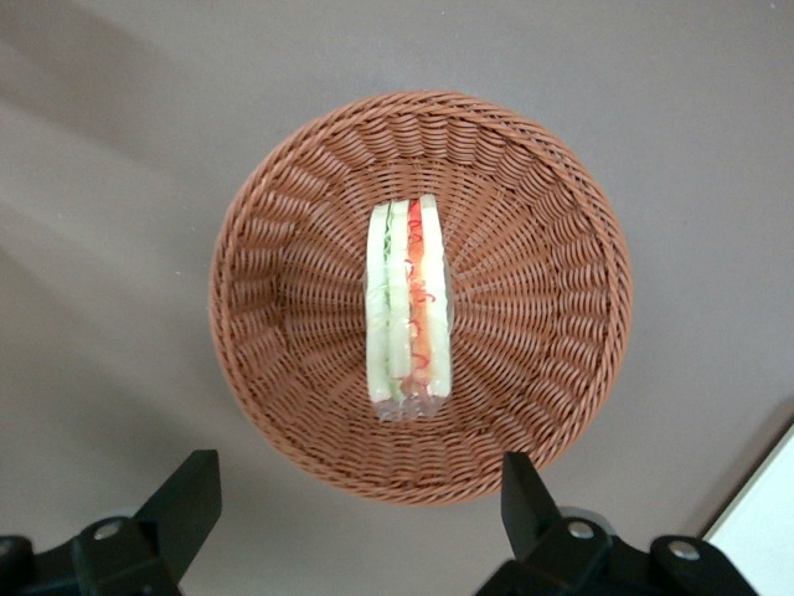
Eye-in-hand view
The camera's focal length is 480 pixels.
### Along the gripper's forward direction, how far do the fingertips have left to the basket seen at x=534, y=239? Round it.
Approx. 8 in

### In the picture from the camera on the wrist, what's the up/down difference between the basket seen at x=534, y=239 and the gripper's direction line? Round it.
Up 3 in

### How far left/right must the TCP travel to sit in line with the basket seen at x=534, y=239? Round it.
Right 4 in

